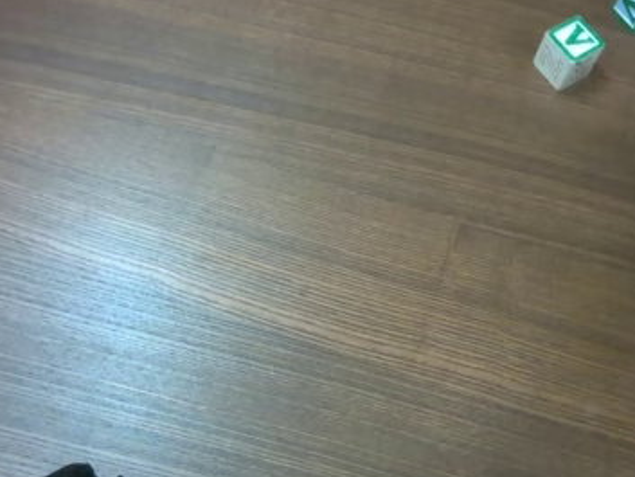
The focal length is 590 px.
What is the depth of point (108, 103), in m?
0.38
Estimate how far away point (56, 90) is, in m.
0.38
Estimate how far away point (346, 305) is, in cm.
34.7
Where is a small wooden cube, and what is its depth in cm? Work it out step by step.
Pixel: (571, 49)
Edges: (547, 31), (588, 72)
Size in pixels = sqrt((588 - 547)^2 + (72 - 31)^2) = 58 px
Real size: about 3.9 cm
Depth = focal length * real size / size in pixels = 590 * 3.9 / 58 = 39.7 cm
